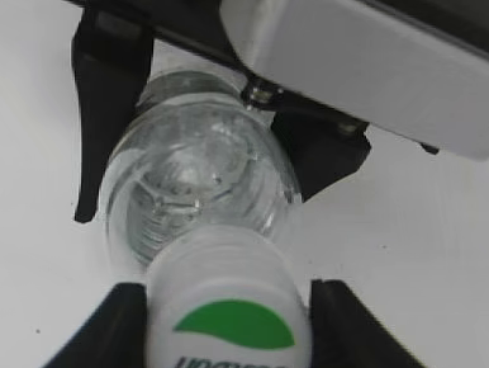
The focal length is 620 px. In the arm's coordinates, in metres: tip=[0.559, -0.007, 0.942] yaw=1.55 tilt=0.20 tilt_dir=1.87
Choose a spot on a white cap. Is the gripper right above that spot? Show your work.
White cap: pixel (228, 339)
Going straight down, the gripper lands at: (230, 330)
Error right in the picture ≈ -0.003 m
Error up in the picture ≈ 0.006 m
Picture right, in the arm's axes = (cos(yaw), sin(yaw)) = (cos(1.55), sin(1.55)) = (0.021, 1.000)
Picture up, in the arm's axes = (-sin(yaw), cos(yaw)) = (-1.000, 0.021)
Move = error right × picture right + error up × picture up = -0.003 × (0.021, 1.000) + 0.006 × (-1.000, 0.021) = (-0.006, -0.003) m
Target = tip + move = (0.559, -0.007) + (-0.006, -0.003) = (0.553, -0.010) m
Length of the move = √((-0.006)² + (-0.003)²) = 0.007 m
Lined up (within 0.02 m)? 0.007 < 0.02, so yes
